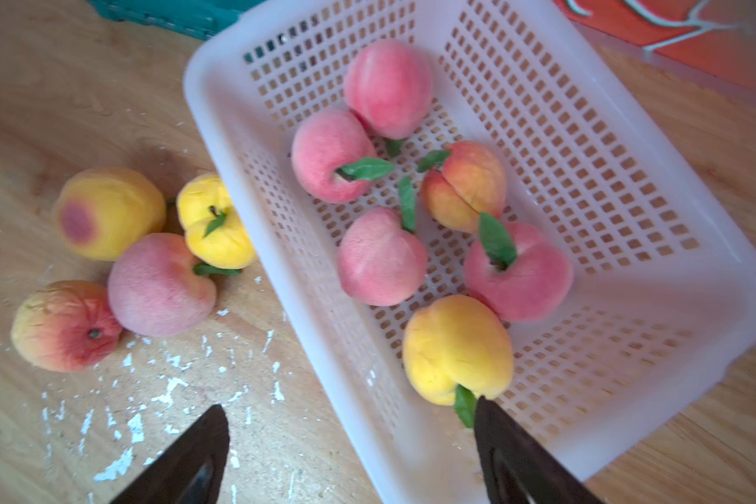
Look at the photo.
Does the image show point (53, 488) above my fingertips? No.
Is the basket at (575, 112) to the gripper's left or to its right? Right, judging by the image.
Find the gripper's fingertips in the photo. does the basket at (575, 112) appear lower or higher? In the photo, the basket at (575, 112) appears higher than the gripper's fingertips.
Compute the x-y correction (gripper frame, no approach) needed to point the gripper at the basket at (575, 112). Shift 0.169 m right and 0.079 m up.
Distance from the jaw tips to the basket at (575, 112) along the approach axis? Around 0.182 m to go.
